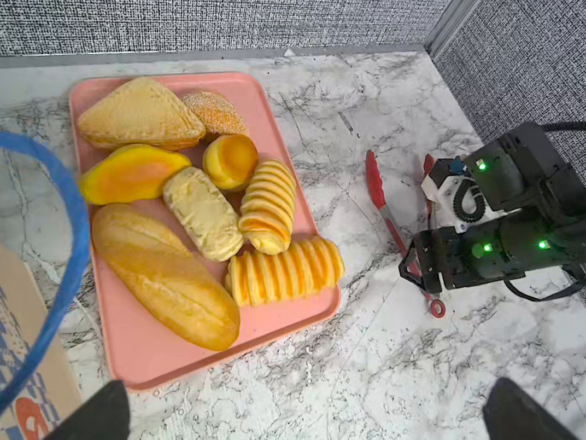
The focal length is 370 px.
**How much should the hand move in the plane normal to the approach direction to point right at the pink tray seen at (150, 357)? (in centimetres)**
It's 15.3 centimetres to the left and 22.3 centimetres down.

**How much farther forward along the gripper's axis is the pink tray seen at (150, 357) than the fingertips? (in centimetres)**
About 20.3 centimetres, forward only.

